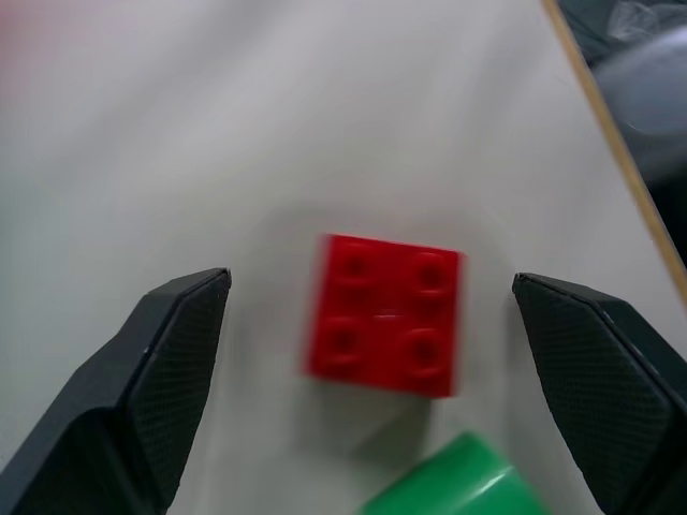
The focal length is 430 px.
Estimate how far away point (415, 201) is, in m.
0.118
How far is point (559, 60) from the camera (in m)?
0.134
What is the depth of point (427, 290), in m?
0.093
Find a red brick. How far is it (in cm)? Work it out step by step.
Position in the image: (386, 315)
Edges: (378, 388), (399, 243)
Span in pixels = √((399 − 378)² + (388 − 243)²) = 147 px
Real span ≈ 3.2 cm
Depth = focal length × real span ÷ span in pixels = 430 × 3.2 ÷ 147 = 9.4 cm
